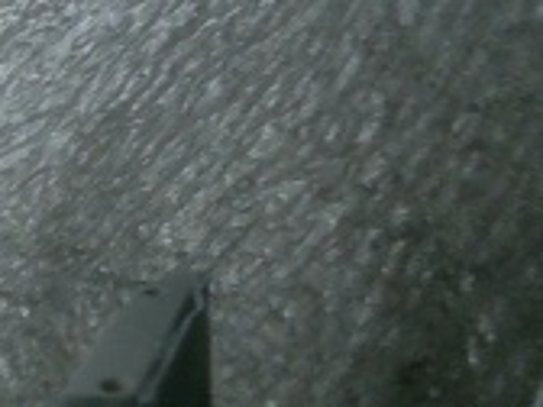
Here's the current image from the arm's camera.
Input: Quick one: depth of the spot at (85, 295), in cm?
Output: 17.5
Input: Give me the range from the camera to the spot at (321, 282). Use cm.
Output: 12.5
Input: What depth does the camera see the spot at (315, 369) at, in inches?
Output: 4.7
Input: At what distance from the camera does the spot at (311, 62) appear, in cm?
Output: 14.3
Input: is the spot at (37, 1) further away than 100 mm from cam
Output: Yes.
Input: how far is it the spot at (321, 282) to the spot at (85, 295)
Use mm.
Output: 74
